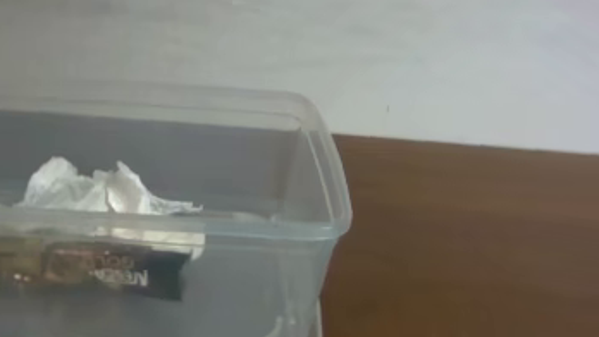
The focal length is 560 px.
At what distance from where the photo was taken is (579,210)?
1.821ft

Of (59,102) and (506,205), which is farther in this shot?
(506,205)

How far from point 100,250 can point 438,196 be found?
35.5 centimetres

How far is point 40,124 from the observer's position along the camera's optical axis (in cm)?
41.5

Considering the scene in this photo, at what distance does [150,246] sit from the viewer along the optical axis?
0.262 metres

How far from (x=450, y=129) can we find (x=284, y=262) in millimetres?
418

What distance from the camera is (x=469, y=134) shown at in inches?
25.74

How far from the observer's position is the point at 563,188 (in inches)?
23.32

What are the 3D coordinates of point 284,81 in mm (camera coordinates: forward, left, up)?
(610, 18, 93)

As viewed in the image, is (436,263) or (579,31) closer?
(436,263)

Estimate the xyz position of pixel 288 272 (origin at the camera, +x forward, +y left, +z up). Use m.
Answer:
(0.282, 0.006, -0.052)

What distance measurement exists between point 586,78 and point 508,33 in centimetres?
9.9

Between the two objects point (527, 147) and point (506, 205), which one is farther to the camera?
point (527, 147)

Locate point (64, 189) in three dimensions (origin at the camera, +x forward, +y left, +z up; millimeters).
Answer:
(308, 136, -12)

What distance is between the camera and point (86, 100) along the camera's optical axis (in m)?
0.416

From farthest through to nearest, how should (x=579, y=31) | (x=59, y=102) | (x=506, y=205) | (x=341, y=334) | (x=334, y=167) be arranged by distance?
(x=579, y=31), (x=506, y=205), (x=59, y=102), (x=341, y=334), (x=334, y=167)

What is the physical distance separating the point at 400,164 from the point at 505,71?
0.148m

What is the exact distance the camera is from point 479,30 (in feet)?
1.968

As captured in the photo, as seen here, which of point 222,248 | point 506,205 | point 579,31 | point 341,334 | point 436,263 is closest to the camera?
point 222,248

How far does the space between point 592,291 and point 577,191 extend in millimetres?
174

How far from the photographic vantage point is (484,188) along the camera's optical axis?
22.42 inches

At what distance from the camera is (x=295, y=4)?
0.573 meters

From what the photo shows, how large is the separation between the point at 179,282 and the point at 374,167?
333 mm
